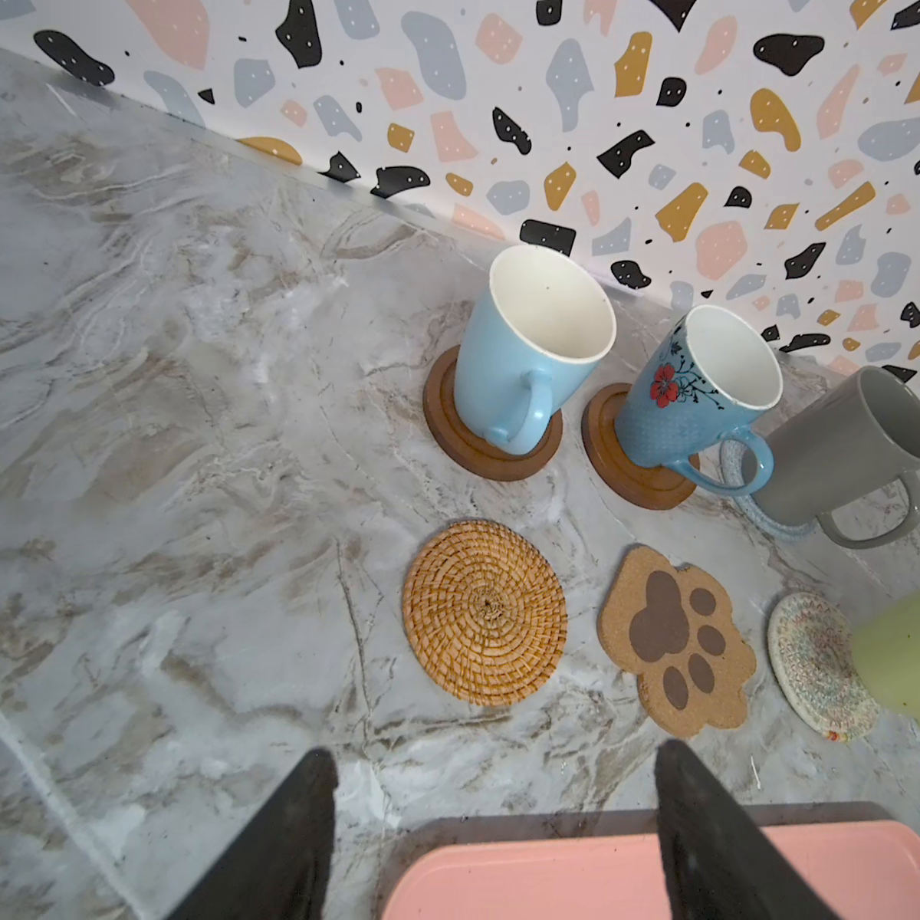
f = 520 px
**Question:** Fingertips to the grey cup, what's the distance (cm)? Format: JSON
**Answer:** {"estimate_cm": 39.1}

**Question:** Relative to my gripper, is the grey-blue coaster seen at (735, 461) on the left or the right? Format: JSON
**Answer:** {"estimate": "right"}

